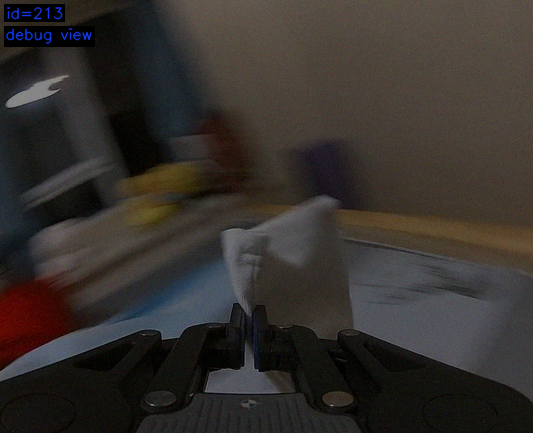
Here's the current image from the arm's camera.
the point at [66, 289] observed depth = 86 cm.
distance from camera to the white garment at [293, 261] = 14 cm.
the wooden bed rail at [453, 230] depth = 52 cm.
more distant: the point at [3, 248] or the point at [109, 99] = The point at [109, 99].
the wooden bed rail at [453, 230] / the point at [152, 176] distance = 125 cm.
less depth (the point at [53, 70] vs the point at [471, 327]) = The point at [471, 327].
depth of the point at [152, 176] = 135 cm.
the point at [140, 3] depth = 163 cm.
